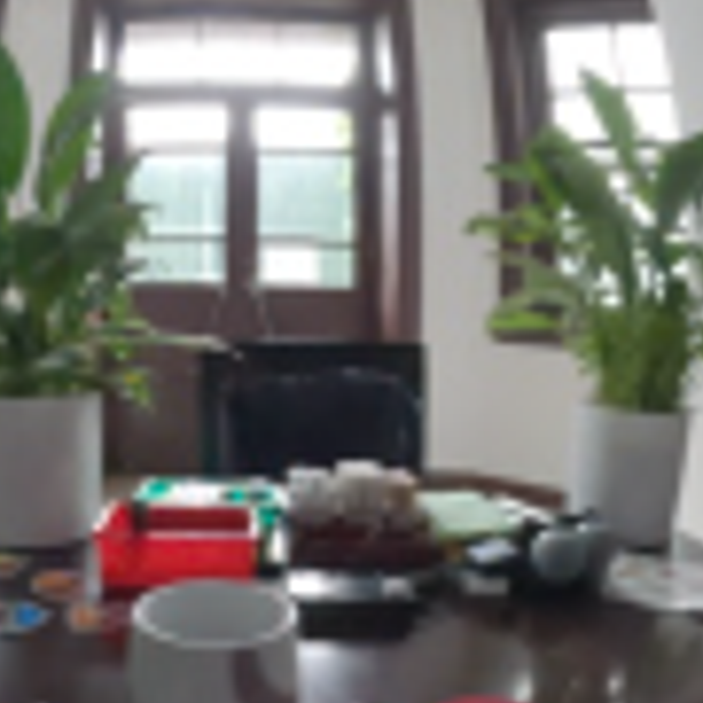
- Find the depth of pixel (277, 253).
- Maybe 3989 mm.
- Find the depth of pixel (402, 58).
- Maybe 3636 mm.
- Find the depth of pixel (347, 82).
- Maybe 3967 mm.
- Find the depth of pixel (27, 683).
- Maybe 362 mm.
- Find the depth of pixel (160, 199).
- Maybe 3856 mm.
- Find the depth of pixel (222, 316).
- Maybe 3947 mm.
